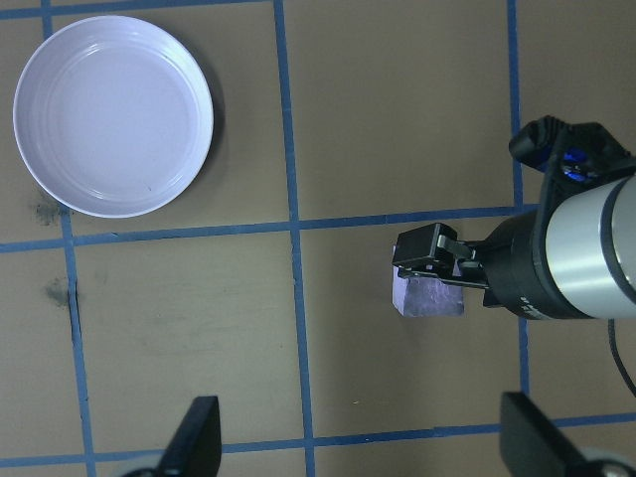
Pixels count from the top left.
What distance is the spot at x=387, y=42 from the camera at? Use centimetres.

48.1 cm

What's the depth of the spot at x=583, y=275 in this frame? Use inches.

10.0 in

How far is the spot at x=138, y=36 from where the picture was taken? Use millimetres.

464 mm

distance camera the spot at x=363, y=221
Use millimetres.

492 mm

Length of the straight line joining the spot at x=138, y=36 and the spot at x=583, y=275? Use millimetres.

452 mm

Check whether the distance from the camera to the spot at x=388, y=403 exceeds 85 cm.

no

